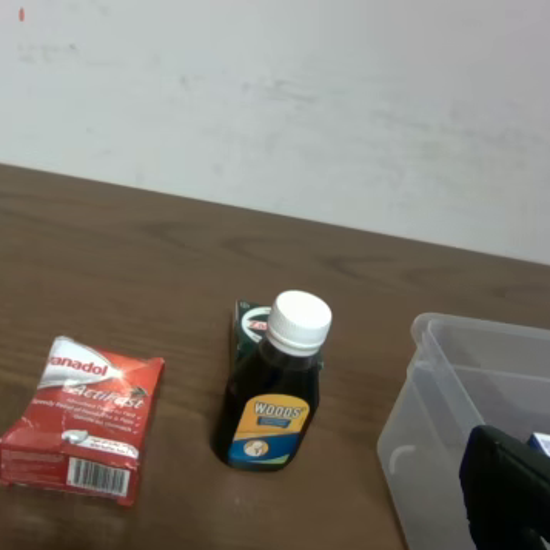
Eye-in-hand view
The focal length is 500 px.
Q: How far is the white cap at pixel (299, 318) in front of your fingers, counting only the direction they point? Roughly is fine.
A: 6 in
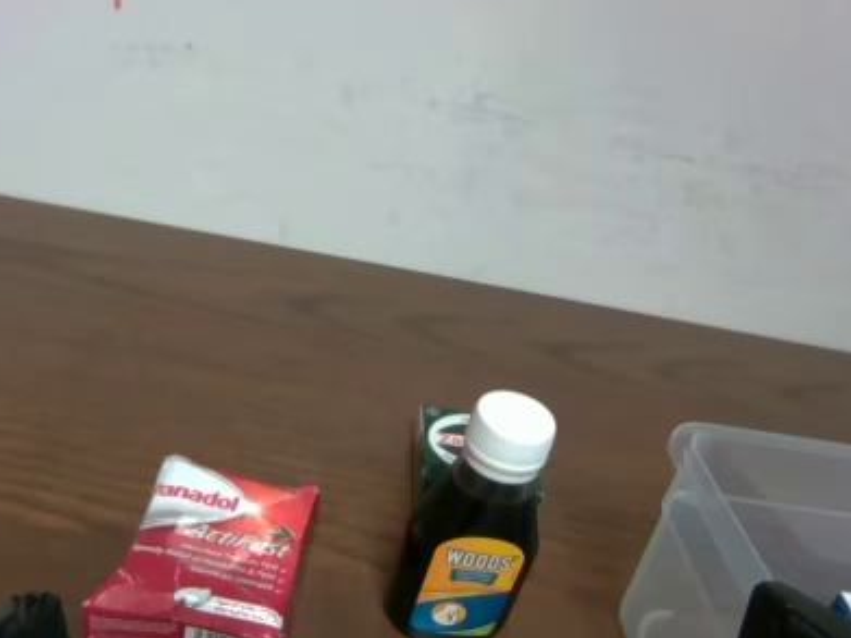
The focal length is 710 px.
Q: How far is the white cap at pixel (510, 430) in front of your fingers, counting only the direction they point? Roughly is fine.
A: 6 in
